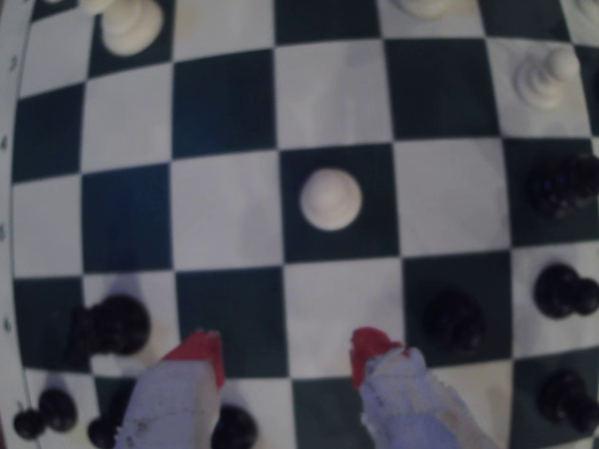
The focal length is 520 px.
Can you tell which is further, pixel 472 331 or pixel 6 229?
pixel 6 229

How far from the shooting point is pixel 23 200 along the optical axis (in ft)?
0.569

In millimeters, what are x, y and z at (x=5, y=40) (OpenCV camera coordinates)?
(-133, -84, 180)

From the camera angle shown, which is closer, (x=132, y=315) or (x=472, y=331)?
(x=472, y=331)

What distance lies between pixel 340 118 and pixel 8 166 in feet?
0.431

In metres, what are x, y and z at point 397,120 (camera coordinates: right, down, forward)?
(0.031, -0.034, 0.161)

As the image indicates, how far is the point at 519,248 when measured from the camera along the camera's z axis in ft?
0.507

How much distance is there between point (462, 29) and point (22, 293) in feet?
0.622

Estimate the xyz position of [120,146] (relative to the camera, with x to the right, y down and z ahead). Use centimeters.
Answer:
(-6.3, -2.8, 17.0)

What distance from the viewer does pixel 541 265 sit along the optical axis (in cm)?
15.3

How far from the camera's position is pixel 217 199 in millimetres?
165

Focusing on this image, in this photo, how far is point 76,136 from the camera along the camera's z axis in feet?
0.565

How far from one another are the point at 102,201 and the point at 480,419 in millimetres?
150

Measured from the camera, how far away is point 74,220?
0.559ft

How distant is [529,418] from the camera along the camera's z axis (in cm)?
15.0

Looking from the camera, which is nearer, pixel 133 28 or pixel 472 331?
pixel 472 331

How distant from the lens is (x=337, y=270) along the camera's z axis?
0.525 feet

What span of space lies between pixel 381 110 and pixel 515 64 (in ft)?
0.172

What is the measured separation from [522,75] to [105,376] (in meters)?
0.179

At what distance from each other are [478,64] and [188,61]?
0.100 m

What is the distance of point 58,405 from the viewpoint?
16.1cm
